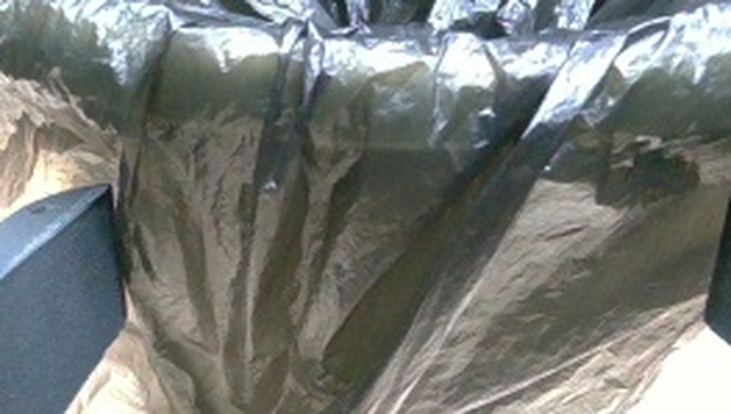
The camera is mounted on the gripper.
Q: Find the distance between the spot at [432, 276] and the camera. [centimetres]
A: Maybe 7.6 centimetres.
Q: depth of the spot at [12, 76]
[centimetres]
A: It's about 7.1 centimetres away.
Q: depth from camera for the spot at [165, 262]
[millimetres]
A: Looks like 82 millimetres.
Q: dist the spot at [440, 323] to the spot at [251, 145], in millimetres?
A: approx 35 millimetres
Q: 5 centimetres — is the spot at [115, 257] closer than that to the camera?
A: No.
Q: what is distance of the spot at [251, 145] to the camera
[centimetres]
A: The spot at [251, 145] sits about 6.6 centimetres away.
